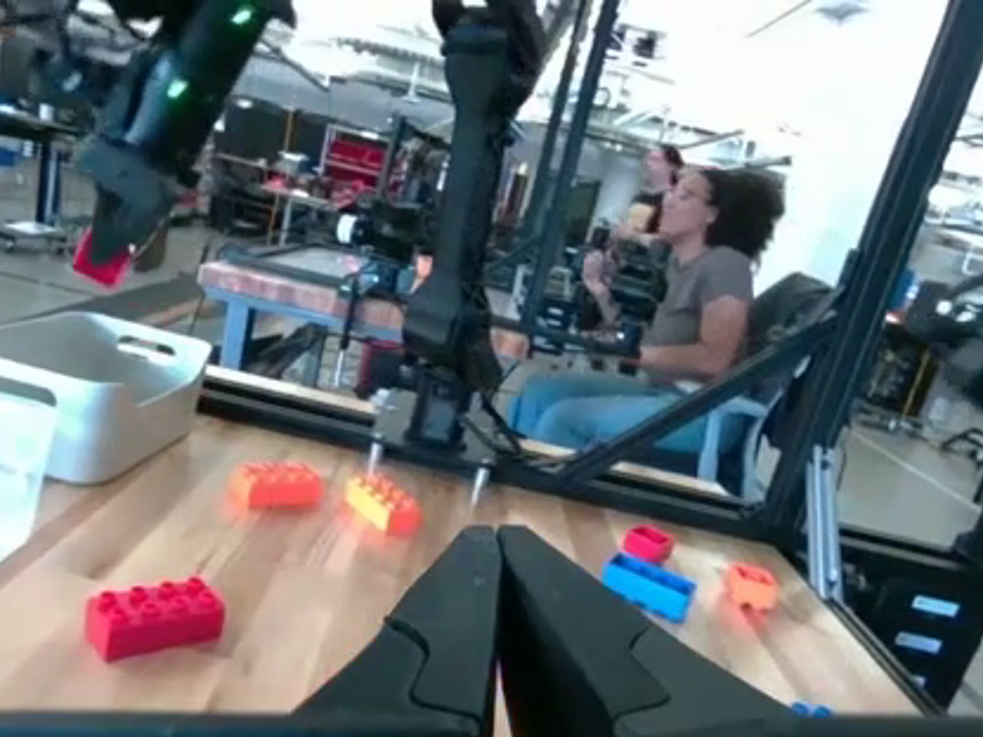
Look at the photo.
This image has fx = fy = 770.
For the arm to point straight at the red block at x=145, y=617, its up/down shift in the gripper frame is 17.0 centimeters down.
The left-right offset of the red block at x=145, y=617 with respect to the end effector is 16.3 centimeters left.
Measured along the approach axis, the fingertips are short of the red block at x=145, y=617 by 24.2 centimeters.
